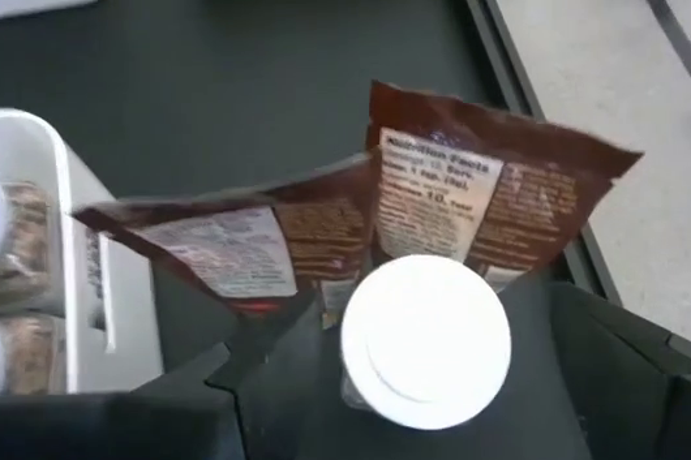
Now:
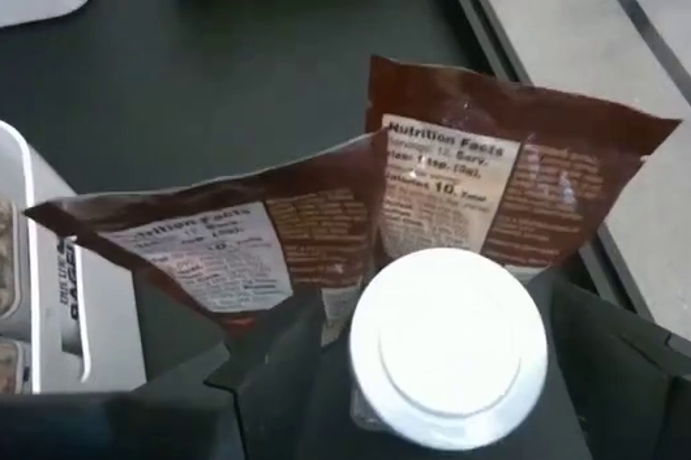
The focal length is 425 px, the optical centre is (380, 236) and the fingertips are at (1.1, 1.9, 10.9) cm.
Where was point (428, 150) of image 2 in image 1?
[421, 163]
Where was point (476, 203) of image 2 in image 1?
[463, 212]
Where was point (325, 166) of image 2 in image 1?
[326, 181]
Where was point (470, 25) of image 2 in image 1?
[474, 22]
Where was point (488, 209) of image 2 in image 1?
[474, 217]
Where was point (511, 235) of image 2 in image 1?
[495, 241]
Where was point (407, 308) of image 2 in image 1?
[392, 311]
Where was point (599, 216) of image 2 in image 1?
[574, 228]
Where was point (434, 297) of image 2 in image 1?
[417, 302]
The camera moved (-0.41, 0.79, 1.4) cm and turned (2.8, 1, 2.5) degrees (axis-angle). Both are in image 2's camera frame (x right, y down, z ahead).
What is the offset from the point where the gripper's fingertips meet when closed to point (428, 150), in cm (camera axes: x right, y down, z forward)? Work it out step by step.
Match in image 1: (421, 163)
Lens distortion: small
Corrected for the turn = (421, 163) rotated by (-2.8, -1, -2.5) degrees = (411, 183)
Shift in y = 183 - 150 = 33 px
Pixels from centre = 183 - 236 = -53 px
Depth = (focal length * move down - pixels from centre * move ahead) / shift = (425 * 0.79 - (-53) * 1.4) / 33 = (335.75 - (-74.2)) / 33 = 409.95 / 33 = 12.4 cm
Right of the camera = (x - centre x) * depth / focal length = (428 - 380) * 12.4 / 425 = 1.4 cm
Down from the camera = (y - centre y) * depth / focal length = (150 - 236) * 12.4 / 425 = -2.5 cm
From the fingertips = (right, down, depth) - fingertips = (1.4, -2.5, 12.4) - (1.1, 1.9, 10.9) = (0.3, -4.4, 1.5) cm
Would closing now pinch that exact spot? no
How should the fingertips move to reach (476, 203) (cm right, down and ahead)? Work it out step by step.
Match in image 1: (463, 212)
Lens distortion: small
Corrected for the turn = (463, 212) rotated by (-2.8, -1, -2.5) degrees = (455, 229)
Shift in y = 229 - 203 = 26 px
Pixels from centre = 229 - 236 = -7 px
Depth = (focal length * move down - pixels from centre * move ahead) / shift = (425 * 0.79 - (-7) * 1.4) / 26 = (335.75 - (-9.8)) / 26 = 345.55 / 26 = 13.3 cm
Right of the camera = (x - centre x) * depth / focal length = (476 - 380) * 13.3 / 425 = 3.0 cm
Down from the camera = (y - centre y) * depth / focal length = (203 - 236) * 13.3 / 425 = -1.0 cm
From the fingertips = (right, down, depth) - fingertips = (3.0, -1.0, 13.3) - (1.1, 1.9, 10.9) = (1.9, -2.9, 2.4) cm
Would closing now pinch that exact spot? no
